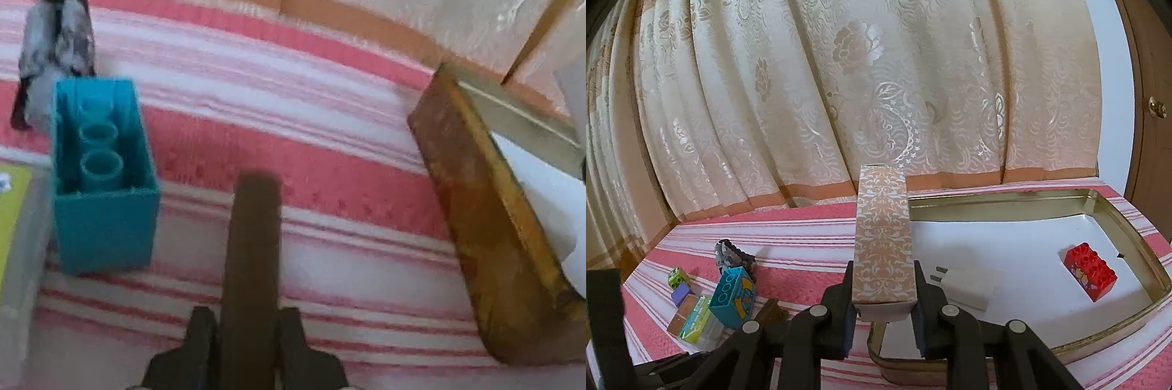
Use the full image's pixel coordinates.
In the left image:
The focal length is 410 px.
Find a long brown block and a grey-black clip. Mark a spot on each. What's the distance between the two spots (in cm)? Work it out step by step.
Long brown block: pixel (252, 267), depth ~ 12.1 cm
Grey-black clip: pixel (59, 55), depth ~ 13.7 cm
Offset across the image ~ 10.7 cm
Depth offset = 13.7 - 12.1 = 1.6 cm
Distance = sqrt(offset across the image**2 + depth offset**2) = sqrt(10.7**2 + 1.6**2) = 10.8 cm
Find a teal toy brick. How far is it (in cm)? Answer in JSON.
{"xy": [102, 188], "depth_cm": 11.7}
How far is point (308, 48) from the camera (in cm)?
31.4
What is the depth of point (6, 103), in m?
0.185
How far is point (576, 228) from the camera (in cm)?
24.9
